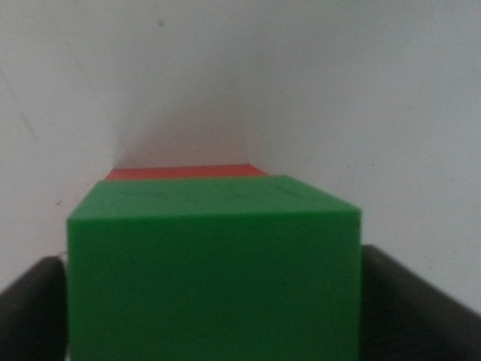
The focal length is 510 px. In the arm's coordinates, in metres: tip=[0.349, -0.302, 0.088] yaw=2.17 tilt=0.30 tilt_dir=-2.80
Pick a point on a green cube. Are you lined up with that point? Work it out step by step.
Green cube: pixel (215, 265)
Going straight down, the gripper lands at: (215, 283)
Error right in the picture ~ -0.003 m
Error up in the picture ~ 0.013 m
Picture right, in the arm's axes = (cos(yaw), sin(yaw)) = (cos(2.17), sin(2.17)) = (-0.564, 0.826)
Picture up, in the arm's axes = (-sin(yaw), cos(yaw)) = (-0.826, -0.564)
Move = error right * picture right + error up * picture up = -0.003 * (-0.564, 0.826) + 0.013 * (-0.826, -0.564) = (-0.009, -0.010) m
Target = tip + move = (0.349, -0.302) + (-0.009, -0.010) = (0.340, -0.312) m
Length of the move = sqrt((-0.009)**2 + (-0.010)**2) = 0.013 m
Lined up (within 0.02 m)? 0.013 < 0.02, so yes
